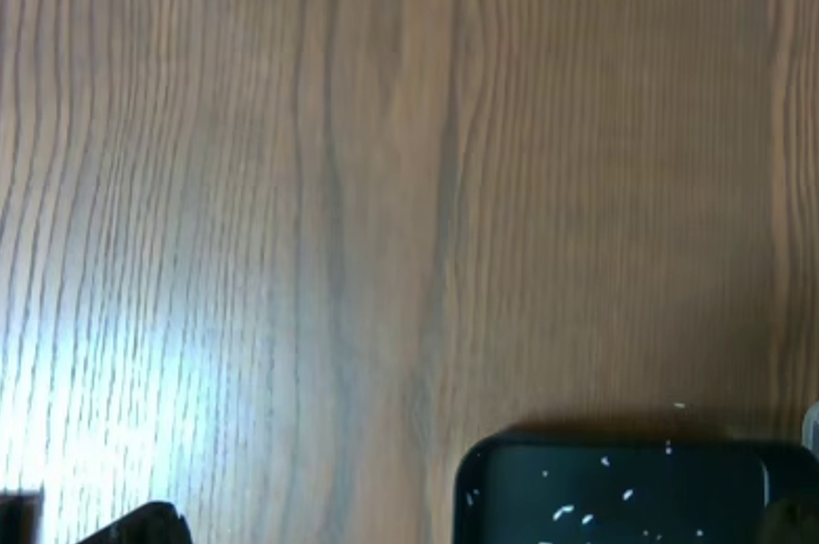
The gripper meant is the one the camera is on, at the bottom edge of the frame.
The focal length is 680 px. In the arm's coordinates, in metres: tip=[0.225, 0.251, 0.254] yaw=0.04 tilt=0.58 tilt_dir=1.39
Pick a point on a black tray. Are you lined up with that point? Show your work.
Black tray: at (704, 486)
Going straight down, the gripper lands at: (396, 415)
Offset right in the image ~ 0.168 m
Offset up in the image ~ -0.038 m
Image right, in the arm's axes = (cos(yaw), sin(yaw)) = (cos(0.04), sin(0.04)) = (0.999, 0.040)
Image up, in the arm's axes = (-sin(yaw), cos(yaw)) = (-0.040, 0.999)
Move = offset right * image right + offset up * image up = 0.168 * (0.999, 0.040) + (-0.038) * (-0.040, 0.999) = (0.169, -0.031) m
New position = tip + move = (0.225, 0.251) + (0.169, -0.031) = (0.394, 0.220) m
Distance to move = sqrt(0.169**2 + (-0.031)**2) = 0.172 m
Lined up (within 0.02 m)? 0.172 >= 0.02, so no
